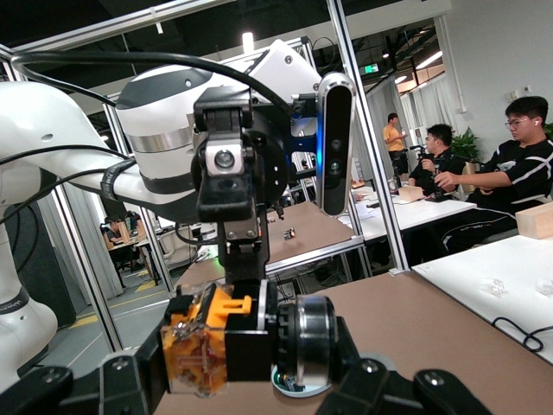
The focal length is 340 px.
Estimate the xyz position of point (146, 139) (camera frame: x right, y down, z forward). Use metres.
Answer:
(-0.114, -0.060, 0.288)

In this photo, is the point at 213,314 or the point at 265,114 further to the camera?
the point at 265,114

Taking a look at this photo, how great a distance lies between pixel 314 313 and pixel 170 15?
142.0cm

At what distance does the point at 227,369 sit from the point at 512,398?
2.365ft

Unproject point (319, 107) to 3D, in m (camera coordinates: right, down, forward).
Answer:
(0.025, -0.063, 0.206)

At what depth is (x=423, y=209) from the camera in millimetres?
2292

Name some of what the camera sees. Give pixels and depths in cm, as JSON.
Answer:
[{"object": "switch", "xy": [251, 337], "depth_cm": 11.8}]

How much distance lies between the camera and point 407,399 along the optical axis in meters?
0.103

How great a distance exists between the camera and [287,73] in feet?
0.812

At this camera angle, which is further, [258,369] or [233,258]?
[233,258]

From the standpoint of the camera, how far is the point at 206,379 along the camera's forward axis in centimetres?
12.4

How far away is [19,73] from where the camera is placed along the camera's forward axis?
1.128m

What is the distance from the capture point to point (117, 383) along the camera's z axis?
0.339ft

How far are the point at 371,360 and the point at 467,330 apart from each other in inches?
34.80

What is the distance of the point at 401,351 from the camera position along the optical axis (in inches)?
32.72

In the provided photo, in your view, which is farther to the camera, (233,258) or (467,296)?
(467,296)

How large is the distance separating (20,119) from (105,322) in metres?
1.118

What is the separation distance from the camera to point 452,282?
3.628 feet
